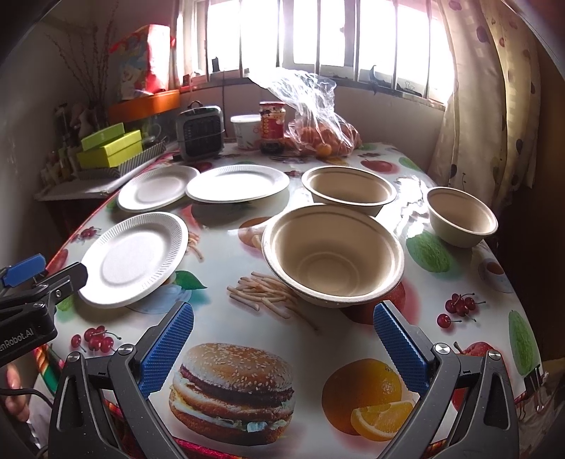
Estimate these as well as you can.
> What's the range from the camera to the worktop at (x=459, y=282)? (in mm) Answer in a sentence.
Looking through the camera, the worktop at (x=459, y=282) is about 198 mm away.
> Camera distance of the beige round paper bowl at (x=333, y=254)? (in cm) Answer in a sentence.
From the viewpoint of this photo, the beige round paper bowl at (x=333, y=254) is 23.8 cm away.
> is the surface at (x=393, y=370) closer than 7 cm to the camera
No
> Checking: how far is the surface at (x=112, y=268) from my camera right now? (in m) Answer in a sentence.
In this image, the depth of the surface at (x=112, y=268) is roughly 0.217 m.
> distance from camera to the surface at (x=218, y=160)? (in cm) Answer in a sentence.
Measured from the camera, the surface at (x=218, y=160) is 49.6 cm away.
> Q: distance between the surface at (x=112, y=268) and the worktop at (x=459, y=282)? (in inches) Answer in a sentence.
The real-world distance between the surface at (x=112, y=268) and the worktop at (x=459, y=282) is approximately 17.2 in.
